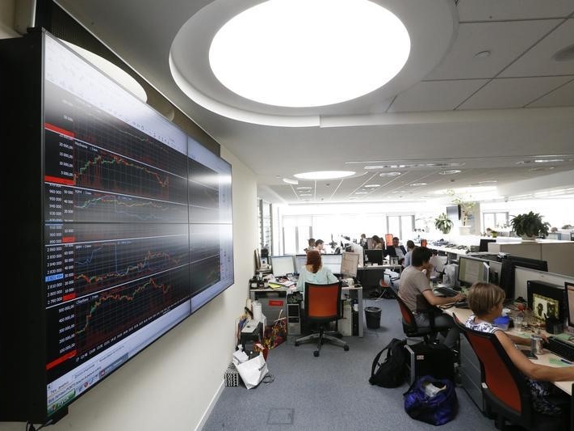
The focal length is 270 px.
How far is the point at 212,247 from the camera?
7.59 feet

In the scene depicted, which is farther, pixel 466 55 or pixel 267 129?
pixel 267 129

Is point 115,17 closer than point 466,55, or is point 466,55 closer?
point 115,17

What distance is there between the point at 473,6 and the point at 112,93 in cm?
169

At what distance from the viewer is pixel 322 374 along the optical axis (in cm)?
310

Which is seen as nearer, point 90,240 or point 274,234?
point 90,240

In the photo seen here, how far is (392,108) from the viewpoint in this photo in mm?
2443

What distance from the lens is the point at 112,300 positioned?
1139 mm

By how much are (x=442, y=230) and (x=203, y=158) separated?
8663 millimetres

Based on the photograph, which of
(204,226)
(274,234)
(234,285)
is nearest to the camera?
(204,226)

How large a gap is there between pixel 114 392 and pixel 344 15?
2.52 meters

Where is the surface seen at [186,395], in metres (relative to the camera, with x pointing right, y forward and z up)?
(-0.76, 2.06, -1.36)

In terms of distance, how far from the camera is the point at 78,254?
0.95 metres

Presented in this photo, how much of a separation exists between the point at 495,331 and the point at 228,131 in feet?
8.62

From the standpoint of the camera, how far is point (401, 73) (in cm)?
180

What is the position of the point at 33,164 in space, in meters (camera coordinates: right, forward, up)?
(-0.74, 0.80, 0.15)

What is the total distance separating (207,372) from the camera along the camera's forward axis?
2.48 metres

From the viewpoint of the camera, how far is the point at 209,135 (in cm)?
270

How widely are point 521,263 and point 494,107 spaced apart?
1.73 m

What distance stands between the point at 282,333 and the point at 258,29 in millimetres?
3745

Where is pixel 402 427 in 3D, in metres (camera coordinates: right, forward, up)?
(0.97, 2.26, -1.78)

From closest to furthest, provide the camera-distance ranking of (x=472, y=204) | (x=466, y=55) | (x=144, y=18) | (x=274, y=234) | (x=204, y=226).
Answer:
1. (x=144, y=18)
2. (x=466, y=55)
3. (x=204, y=226)
4. (x=472, y=204)
5. (x=274, y=234)

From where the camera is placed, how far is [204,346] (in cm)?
243
